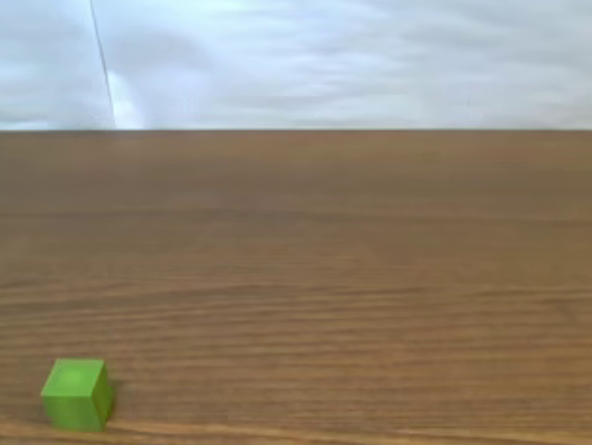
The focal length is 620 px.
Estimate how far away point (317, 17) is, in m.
0.564
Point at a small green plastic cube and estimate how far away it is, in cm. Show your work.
Location: (76, 395)
Endpoints: (42, 395), (112, 395)
Span in the image = 112 - 42 = 70 px
Actual span: about 3.5 cm
Depth = focal length * actual span / span in the image = 620 * 3.5 / 70 = 31.0 cm
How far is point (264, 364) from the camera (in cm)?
36.0
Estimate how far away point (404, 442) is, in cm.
31.2
